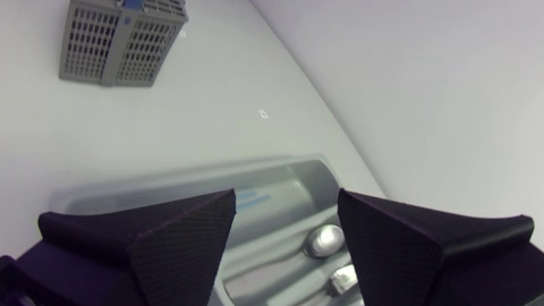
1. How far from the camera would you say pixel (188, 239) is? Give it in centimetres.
7.5 cm.
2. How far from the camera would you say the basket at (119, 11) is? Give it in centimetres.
20.1 cm.
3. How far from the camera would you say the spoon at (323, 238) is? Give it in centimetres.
33.6 cm.
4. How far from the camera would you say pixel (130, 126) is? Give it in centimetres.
27.7 cm.
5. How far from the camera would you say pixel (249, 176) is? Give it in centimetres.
30.2 cm.
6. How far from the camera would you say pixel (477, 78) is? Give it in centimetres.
41.1 cm.
